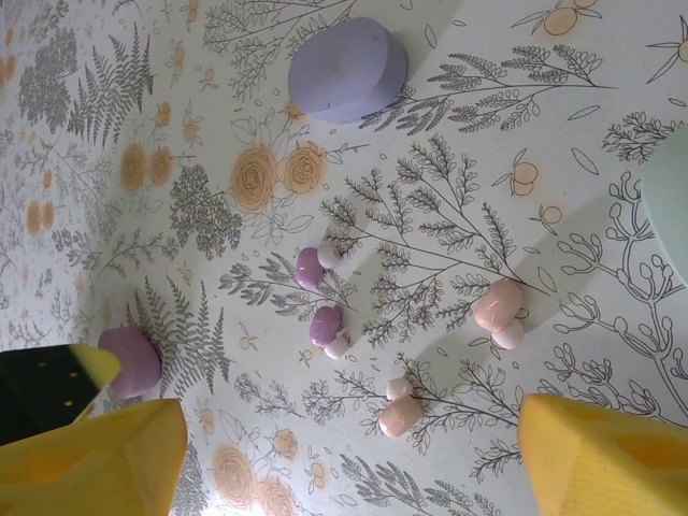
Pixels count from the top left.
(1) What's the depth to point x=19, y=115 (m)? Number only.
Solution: 0.496
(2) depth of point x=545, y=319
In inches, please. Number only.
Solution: 6.6
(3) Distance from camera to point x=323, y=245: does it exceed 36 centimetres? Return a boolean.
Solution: False
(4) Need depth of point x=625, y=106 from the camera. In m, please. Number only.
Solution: 0.152
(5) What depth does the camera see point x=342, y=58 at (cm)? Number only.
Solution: 19.2
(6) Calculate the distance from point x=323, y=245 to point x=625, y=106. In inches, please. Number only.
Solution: 5.9
